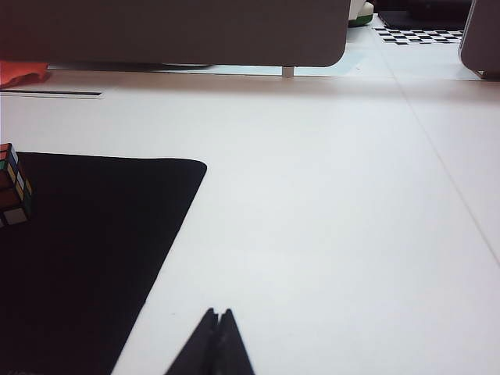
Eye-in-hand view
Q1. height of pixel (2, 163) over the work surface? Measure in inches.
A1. 2.4 in

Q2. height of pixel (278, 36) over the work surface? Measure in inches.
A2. 3.0 in

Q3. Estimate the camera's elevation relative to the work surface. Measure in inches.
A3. 8.6 in

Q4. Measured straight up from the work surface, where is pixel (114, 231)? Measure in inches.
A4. 0.0 in

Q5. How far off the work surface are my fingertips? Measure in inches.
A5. 5.2 in

